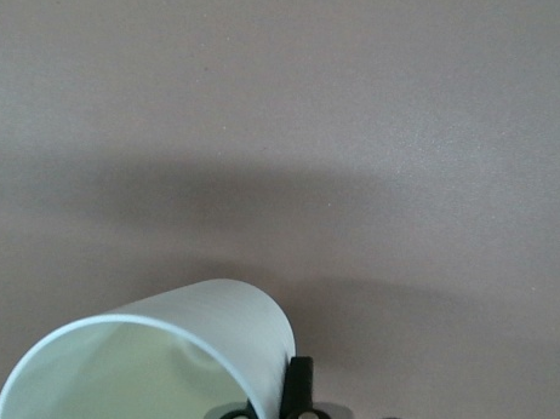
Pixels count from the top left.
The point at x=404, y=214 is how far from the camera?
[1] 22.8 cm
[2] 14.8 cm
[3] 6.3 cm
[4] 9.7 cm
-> 1
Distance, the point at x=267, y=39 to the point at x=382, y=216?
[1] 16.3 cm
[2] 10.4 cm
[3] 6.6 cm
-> 2
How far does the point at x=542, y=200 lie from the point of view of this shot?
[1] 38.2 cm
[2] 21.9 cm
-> 2
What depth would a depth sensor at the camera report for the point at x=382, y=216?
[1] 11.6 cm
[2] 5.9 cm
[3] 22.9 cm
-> 3
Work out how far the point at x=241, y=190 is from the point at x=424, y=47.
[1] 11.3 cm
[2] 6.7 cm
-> 1
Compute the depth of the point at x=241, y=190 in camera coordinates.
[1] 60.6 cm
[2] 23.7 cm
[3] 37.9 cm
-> 2
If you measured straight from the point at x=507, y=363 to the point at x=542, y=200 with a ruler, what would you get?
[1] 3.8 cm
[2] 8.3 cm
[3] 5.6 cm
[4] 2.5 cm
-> 2
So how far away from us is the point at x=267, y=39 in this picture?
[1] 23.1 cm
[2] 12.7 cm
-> 1
